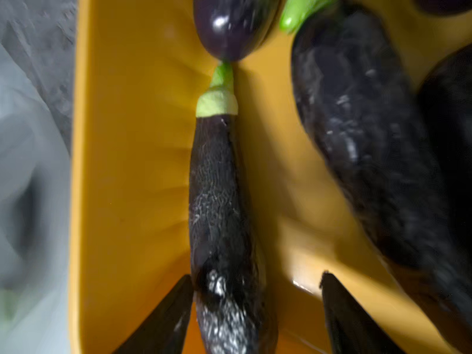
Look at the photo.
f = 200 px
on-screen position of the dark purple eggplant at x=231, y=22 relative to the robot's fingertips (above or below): Above.
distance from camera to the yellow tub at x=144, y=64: 9.5cm.
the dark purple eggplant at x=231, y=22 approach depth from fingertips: 4.7cm.
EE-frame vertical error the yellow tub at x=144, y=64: 8.9cm up.
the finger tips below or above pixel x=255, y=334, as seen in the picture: Above.
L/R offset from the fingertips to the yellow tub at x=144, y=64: 5.6cm to the left.
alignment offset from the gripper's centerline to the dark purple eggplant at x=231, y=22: 1.4cm to the left; 10.5cm up.
